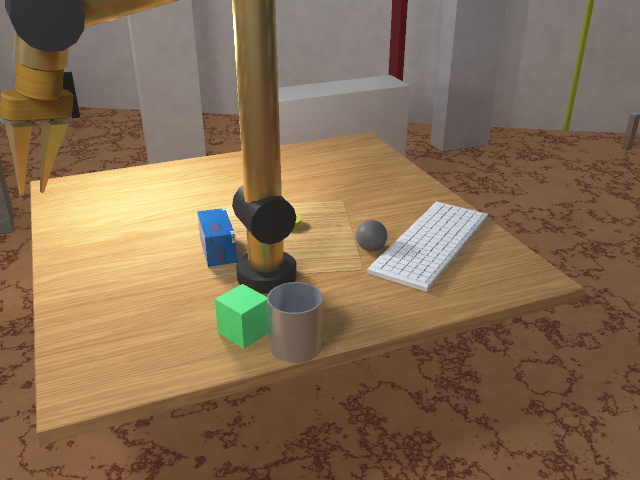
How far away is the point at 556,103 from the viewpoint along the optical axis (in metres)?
3.762

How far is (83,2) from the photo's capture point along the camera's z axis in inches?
33.57

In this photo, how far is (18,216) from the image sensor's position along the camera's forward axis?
112.84 inches

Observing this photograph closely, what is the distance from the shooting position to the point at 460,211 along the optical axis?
149.7 cm

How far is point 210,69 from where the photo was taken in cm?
397.5

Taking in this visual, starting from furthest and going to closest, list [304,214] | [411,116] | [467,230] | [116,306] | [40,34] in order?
1. [411,116]
2. [304,214]
3. [467,230]
4. [116,306]
5. [40,34]

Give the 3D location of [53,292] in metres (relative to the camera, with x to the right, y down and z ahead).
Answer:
(-0.512, 0.101, 1.238)

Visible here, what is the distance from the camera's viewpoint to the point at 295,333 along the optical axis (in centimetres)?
102.8

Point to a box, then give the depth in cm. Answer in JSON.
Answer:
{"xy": [217, 237], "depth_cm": 128.9}

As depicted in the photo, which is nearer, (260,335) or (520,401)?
(260,335)

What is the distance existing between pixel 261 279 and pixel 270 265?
3.3 cm

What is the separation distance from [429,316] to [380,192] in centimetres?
52.9

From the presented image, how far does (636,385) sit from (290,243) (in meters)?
1.201

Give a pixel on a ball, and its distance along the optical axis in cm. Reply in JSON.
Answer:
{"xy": [371, 235], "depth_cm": 133.0}

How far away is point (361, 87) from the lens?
2.597m

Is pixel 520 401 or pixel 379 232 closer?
pixel 379 232

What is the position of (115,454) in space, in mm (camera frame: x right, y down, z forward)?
(-534, 560, 1684)

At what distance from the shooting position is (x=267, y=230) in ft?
3.841

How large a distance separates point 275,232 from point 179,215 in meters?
0.422
